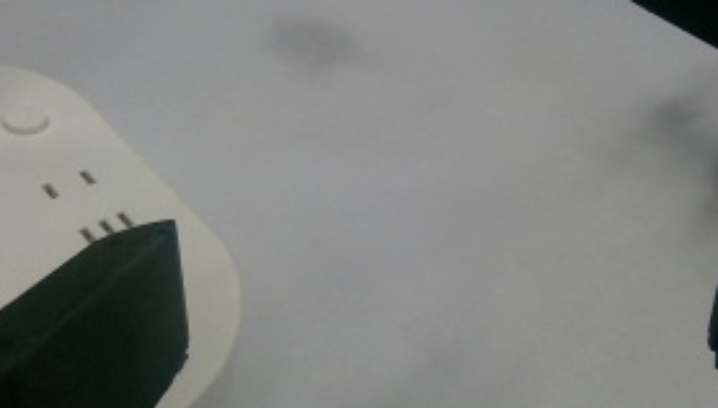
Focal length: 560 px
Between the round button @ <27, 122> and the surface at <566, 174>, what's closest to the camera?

the round button @ <27, 122>

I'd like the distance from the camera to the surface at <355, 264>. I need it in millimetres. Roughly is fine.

244 mm

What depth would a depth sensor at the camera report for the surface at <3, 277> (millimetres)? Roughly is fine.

170 mm

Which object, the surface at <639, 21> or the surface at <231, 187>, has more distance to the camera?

the surface at <639, 21>

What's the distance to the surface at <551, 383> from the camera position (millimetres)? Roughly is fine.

224 mm

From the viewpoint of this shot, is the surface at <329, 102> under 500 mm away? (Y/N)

Y

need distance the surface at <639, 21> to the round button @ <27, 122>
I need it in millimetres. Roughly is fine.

525 mm

